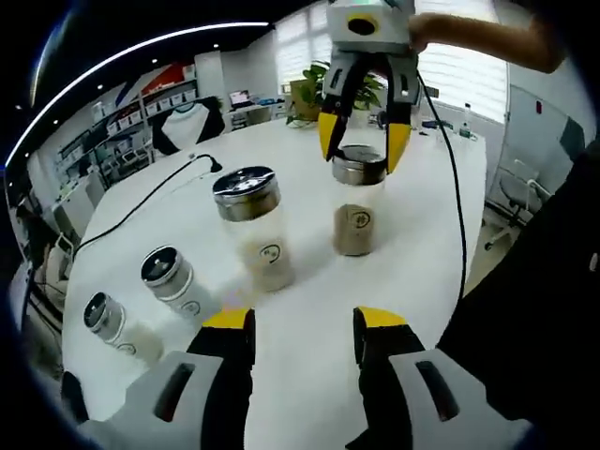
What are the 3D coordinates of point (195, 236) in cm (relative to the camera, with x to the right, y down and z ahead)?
(-18.3, 2.1, 28.8)

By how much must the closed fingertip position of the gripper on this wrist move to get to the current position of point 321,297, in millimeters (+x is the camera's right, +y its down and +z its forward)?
(18, 27, 73)

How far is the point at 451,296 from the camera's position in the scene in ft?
0.563

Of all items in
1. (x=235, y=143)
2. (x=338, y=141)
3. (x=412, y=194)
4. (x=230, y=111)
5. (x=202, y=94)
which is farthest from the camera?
(x=202, y=94)

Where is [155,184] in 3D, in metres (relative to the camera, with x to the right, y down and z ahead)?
(-0.510, -0.133, 0.512)

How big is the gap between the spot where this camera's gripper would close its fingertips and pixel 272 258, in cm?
6.1

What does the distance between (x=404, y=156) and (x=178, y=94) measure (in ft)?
16.378

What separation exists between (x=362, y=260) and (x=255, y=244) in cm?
13.5

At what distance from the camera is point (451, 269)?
0.658 feet

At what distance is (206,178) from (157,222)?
193 millimetres

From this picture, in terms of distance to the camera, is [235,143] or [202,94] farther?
[202,94]

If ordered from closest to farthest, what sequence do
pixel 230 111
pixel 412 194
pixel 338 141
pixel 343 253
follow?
pixel 338 141 < pixel 343 253 < pixel 412 194 < pixel 230 111

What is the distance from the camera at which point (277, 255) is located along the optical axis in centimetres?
17.6

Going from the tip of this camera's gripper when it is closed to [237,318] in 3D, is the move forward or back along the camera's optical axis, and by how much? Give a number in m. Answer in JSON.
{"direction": "back", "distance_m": 0.035}

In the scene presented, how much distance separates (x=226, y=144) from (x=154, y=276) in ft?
2.561

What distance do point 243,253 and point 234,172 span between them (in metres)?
0.073

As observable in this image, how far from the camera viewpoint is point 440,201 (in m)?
0.322

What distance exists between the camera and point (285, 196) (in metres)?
0.362

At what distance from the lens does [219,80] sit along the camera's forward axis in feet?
11.527

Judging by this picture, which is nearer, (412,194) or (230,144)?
(412,194)

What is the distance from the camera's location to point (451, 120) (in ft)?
4.878

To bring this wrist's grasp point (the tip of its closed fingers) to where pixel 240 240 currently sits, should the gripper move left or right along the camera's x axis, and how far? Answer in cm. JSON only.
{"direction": "left", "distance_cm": 5.2}

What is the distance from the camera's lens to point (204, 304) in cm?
15.7

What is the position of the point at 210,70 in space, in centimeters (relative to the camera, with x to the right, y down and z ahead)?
(-231.3, -367.1, 324.9)

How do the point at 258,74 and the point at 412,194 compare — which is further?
the point at 258,74

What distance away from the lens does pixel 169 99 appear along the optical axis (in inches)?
118.49

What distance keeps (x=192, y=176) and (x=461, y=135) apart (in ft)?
4.090
